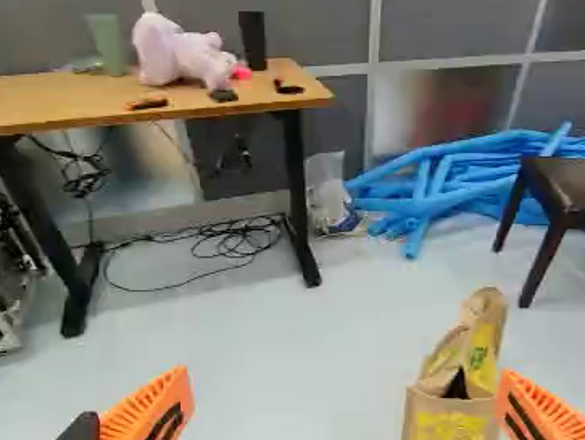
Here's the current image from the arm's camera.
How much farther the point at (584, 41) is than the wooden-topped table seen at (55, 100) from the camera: three feet.
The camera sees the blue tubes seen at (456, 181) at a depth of six feet.
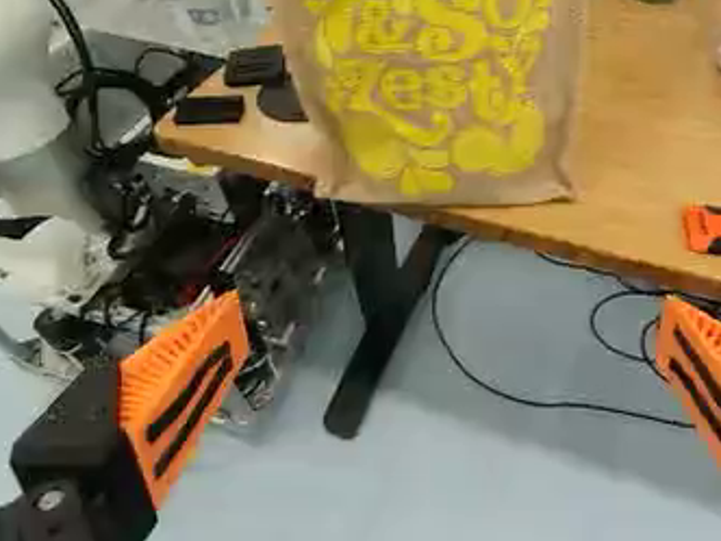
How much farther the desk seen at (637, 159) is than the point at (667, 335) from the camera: one foot.
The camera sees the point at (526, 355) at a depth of four feet.
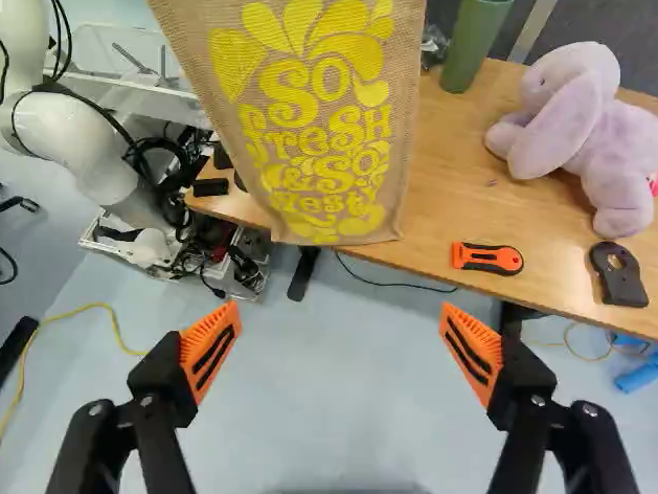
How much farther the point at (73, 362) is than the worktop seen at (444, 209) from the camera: two feet.
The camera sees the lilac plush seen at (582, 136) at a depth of one foot.
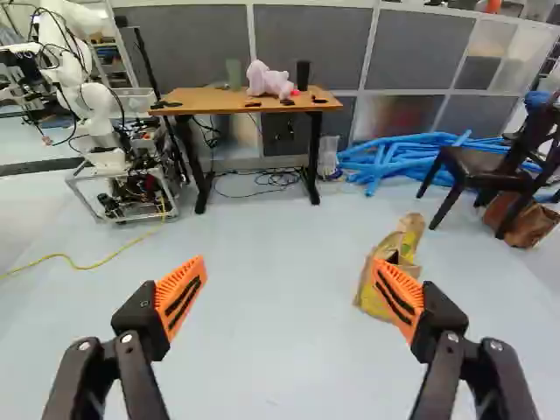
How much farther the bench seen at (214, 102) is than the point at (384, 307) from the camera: one foot.
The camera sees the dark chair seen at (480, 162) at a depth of four feet.
